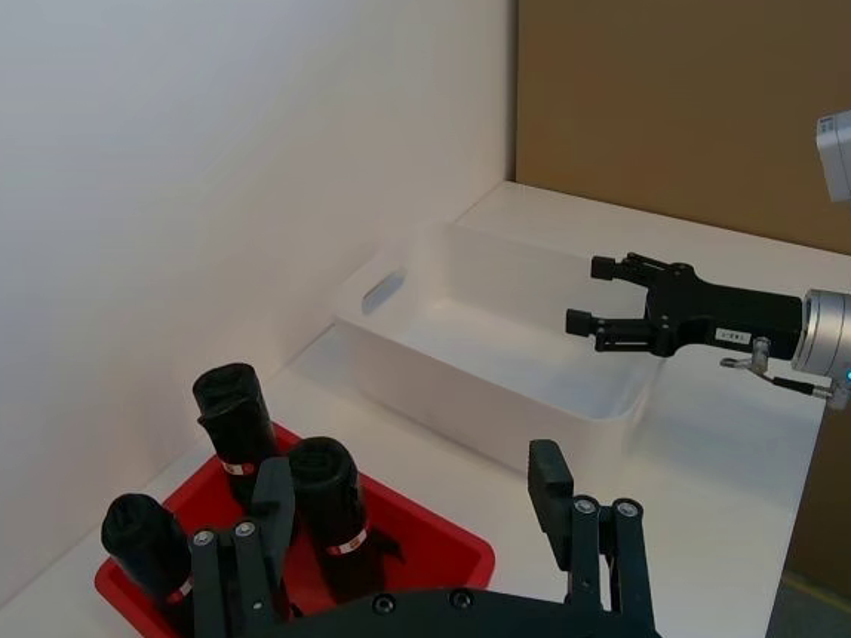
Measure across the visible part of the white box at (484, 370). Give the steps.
Actual size ≈ 21.7 cm
Edge pixels: (458, 441), (530, 246)
Size in the image = √((530 − 458)² + (441 − 246)²) = 208 px
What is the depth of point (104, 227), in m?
0.455
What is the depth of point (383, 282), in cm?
66.6
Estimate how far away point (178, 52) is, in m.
0.465
